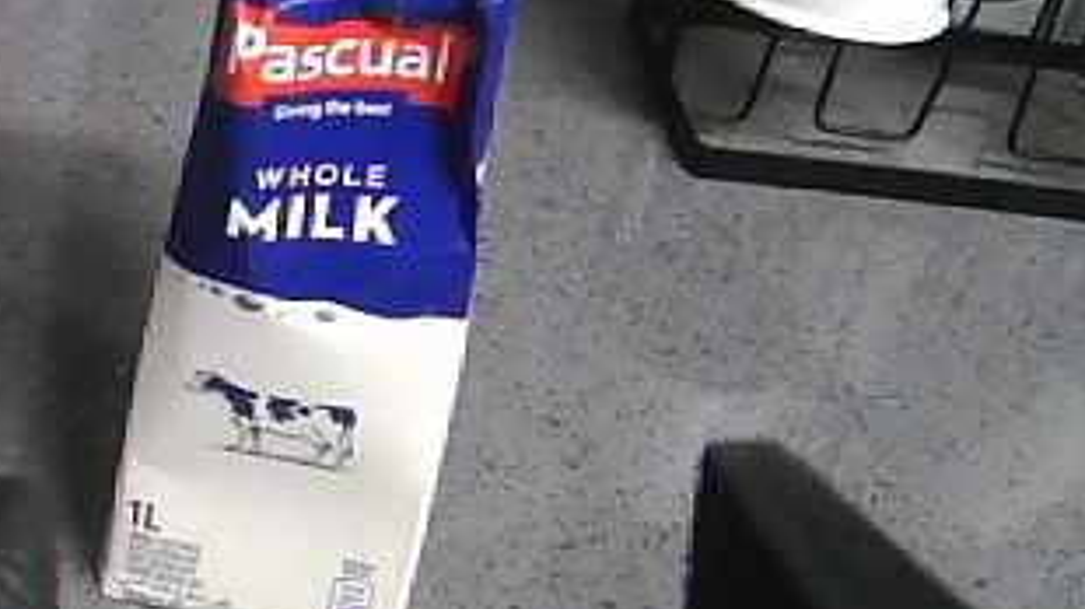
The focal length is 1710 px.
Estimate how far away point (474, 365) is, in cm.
53.3
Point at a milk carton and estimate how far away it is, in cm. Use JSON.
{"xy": [316, 285], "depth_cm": 36.2}
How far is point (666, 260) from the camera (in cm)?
60.3
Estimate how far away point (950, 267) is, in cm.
63.3
